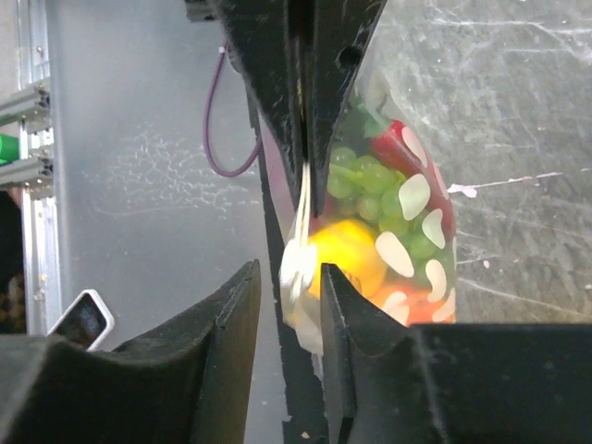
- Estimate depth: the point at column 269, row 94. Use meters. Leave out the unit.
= 0.135
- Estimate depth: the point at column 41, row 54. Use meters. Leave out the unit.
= 0.713
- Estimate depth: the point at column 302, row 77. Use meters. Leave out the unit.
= 0.133
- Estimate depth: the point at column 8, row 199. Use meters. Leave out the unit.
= 0.876
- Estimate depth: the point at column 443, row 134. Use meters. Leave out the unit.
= 0.446
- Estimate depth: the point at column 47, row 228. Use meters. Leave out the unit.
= 0.689
